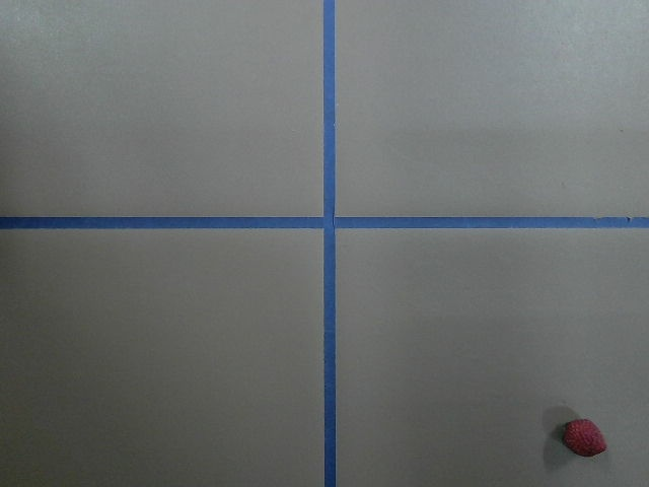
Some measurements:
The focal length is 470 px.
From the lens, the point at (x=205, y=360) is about 402 millimeters away.
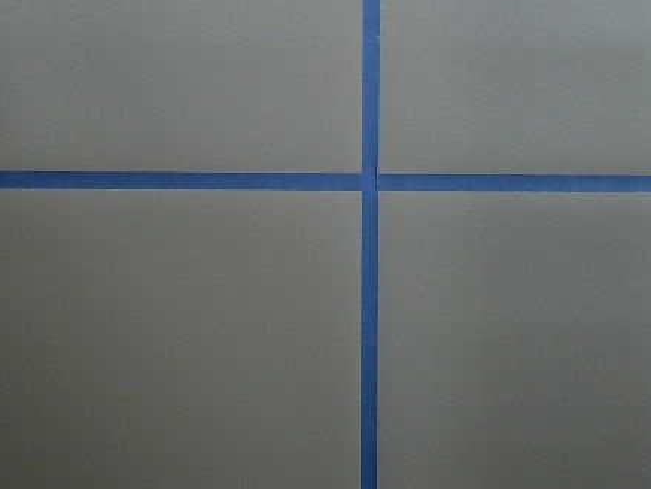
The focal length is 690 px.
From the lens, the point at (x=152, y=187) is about 401 millimeters away.
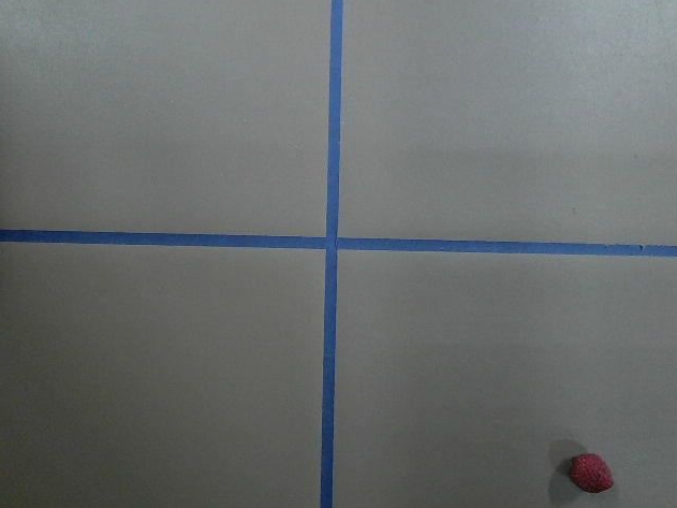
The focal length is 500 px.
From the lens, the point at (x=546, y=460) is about 419 millimeters away.
